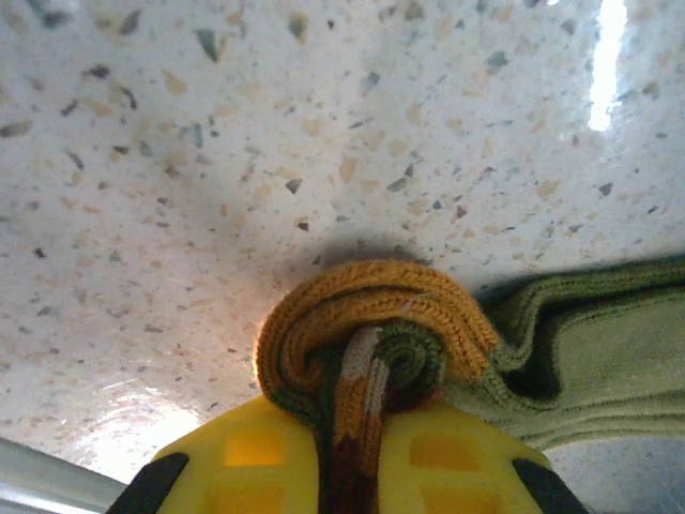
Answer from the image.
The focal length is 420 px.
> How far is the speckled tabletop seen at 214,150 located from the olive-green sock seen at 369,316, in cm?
approximately 4 cm
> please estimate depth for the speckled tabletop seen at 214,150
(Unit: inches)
approximately 2 in
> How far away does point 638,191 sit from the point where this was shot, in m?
approximately 0.08 m
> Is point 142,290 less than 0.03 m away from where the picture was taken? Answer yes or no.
no
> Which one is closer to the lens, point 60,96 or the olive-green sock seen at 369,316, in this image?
point 60,96
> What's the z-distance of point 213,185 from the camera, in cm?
approximately 6 cm
